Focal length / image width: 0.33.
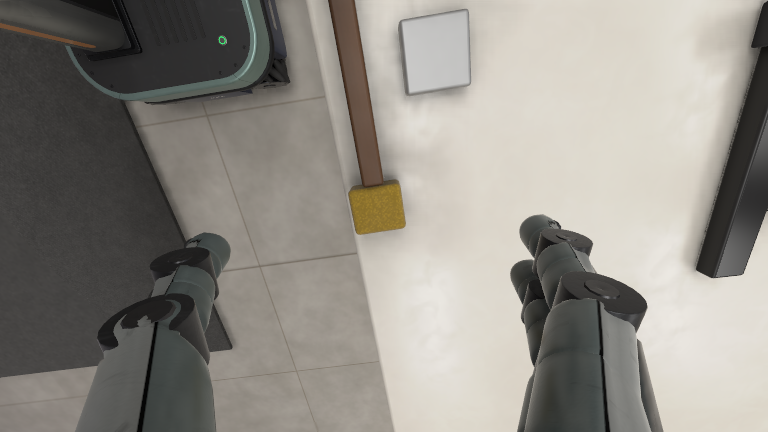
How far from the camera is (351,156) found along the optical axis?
0.237 m

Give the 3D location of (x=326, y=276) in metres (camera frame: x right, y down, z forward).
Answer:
(-0.245, 0.257, 1.161)

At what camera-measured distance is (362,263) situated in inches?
10.79

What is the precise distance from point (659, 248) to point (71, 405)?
2421 mm

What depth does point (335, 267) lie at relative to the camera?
1.146 metres

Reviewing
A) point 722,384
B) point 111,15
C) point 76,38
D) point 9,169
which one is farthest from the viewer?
point 9,169

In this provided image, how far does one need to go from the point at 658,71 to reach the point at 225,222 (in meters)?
1.208

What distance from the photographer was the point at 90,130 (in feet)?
3.046

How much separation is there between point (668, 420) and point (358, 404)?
139.1 centimetres

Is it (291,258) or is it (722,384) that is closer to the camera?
(722,384)

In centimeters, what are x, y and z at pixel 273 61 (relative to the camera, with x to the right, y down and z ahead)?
(-32.0, -44.7, 78.9)

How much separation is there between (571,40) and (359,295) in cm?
112.7

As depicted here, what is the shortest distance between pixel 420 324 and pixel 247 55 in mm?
719

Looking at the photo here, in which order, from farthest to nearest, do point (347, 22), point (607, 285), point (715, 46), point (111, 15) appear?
point (111, 15) > point (715, 46) > point (347, 22) > point (607, 285)

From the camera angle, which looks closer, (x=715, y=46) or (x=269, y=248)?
(x=715, y=46)

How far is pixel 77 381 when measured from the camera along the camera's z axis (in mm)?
1363

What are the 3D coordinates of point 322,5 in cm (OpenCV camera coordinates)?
(-4.5, -15.4, 19.9)

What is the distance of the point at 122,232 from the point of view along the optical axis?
3.479 feet

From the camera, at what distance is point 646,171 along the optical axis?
243 mm

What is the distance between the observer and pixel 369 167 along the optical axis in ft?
0.713

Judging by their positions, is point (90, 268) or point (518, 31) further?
point (90, 268)

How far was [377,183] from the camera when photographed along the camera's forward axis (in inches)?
8.71

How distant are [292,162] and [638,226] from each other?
95.3 centimetres
